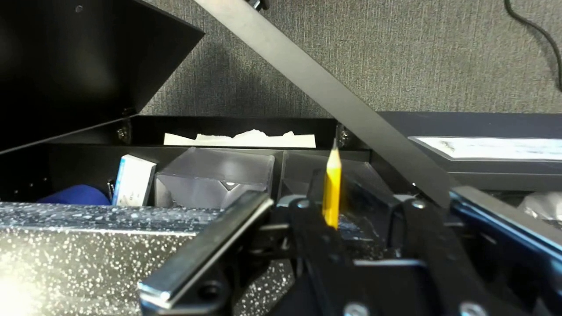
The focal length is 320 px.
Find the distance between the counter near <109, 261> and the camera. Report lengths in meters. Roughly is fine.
0.19 meters

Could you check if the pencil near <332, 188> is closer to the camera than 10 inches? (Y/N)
Y

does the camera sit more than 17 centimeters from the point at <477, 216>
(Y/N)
N

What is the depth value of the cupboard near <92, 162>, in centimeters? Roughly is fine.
59 centimeters

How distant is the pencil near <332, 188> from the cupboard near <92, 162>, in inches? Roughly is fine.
23 inches

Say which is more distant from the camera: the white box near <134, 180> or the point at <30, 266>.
the white box near <134, 180>

